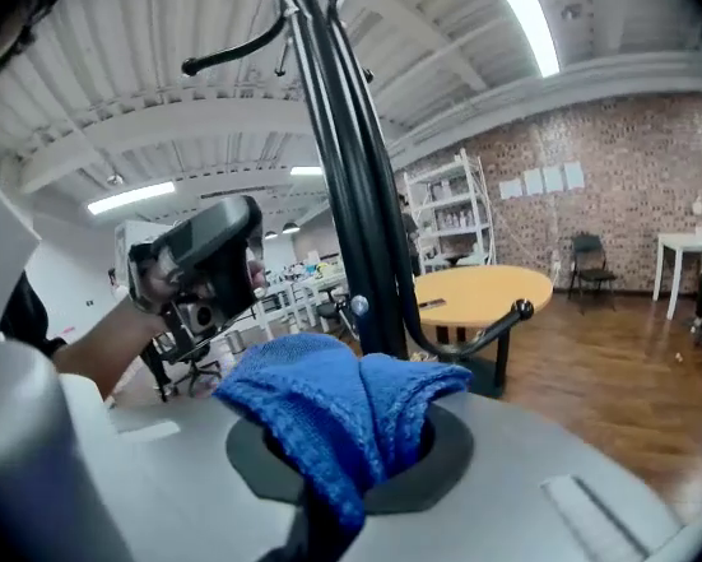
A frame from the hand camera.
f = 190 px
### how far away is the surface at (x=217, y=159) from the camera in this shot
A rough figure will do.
About 259 centimetres from the camera.

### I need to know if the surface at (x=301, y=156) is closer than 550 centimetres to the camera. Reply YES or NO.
YES

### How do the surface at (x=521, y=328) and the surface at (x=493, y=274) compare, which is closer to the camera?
I'd say the surface at (x=493, y=274).

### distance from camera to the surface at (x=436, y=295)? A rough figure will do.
Depth: 119 centimetres.

